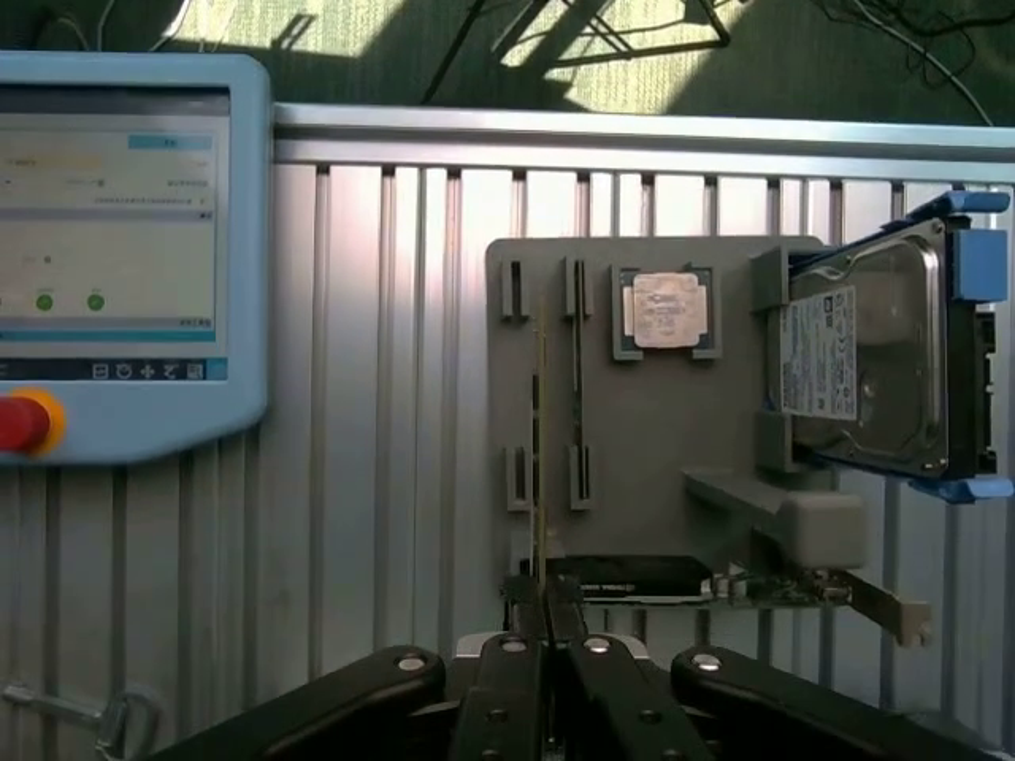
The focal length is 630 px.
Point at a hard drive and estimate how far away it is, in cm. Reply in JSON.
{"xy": [879, 365], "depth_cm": 26.6}
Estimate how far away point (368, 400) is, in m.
0.378
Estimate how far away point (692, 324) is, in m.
0.364
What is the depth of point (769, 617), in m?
0.387
